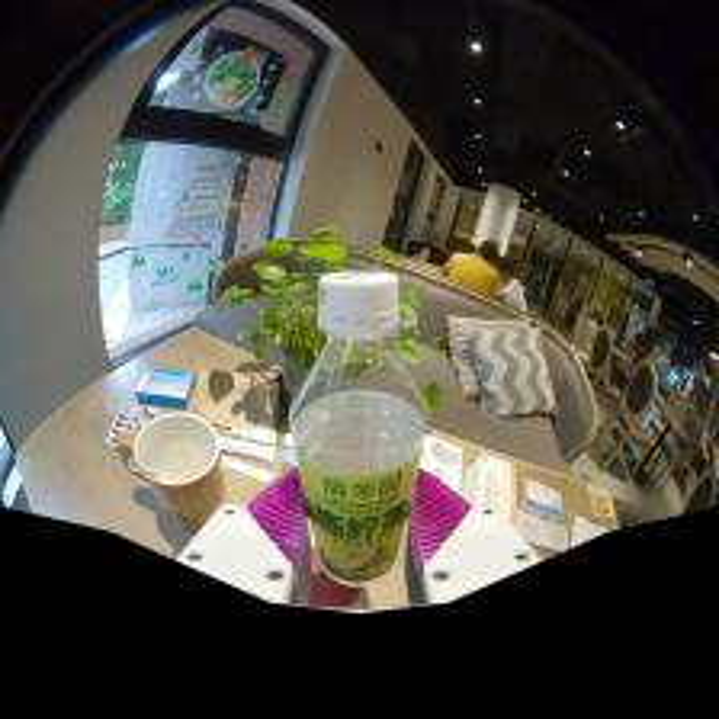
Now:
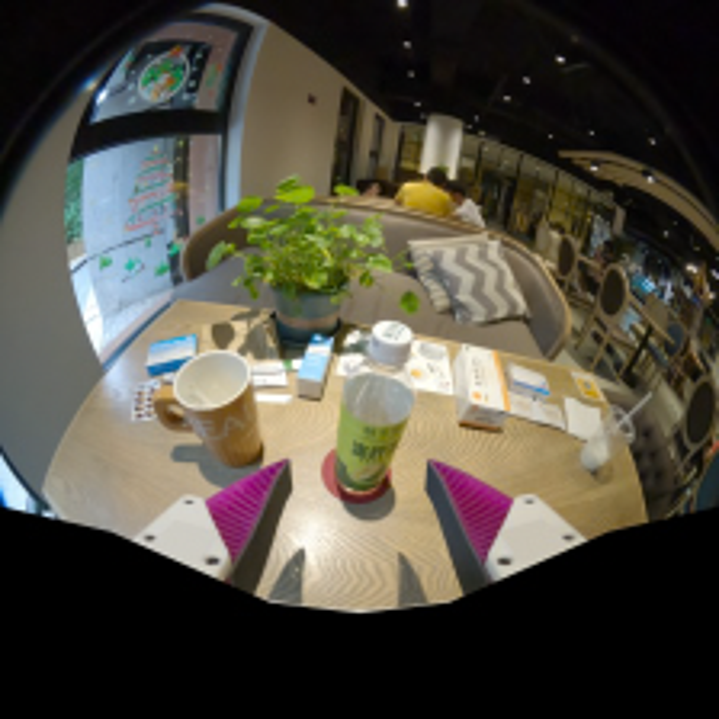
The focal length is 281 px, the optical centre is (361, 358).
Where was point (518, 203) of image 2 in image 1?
[561, 287]
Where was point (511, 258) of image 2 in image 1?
[549, 349]
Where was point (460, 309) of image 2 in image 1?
[487, 398]
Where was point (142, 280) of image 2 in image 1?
[174, 290]
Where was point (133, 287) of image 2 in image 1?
[165, 292]
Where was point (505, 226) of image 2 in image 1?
[545, 310]
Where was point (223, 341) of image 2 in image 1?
[218, 393]
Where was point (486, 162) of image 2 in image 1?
[537, 241]
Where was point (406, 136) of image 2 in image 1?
[464, 203]
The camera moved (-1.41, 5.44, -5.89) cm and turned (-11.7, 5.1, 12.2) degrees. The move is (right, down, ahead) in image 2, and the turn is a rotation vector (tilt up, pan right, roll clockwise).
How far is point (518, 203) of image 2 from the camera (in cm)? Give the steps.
In image 1: (561, 287)
Lens distortion: too large to triangulate
Estimated depth ≈ 462.4 cm
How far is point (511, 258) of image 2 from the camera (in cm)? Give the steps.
In image 1: (549, 349)
Lens distortion: too large to triangulate
Estimated depth ≈ 123.9 cm
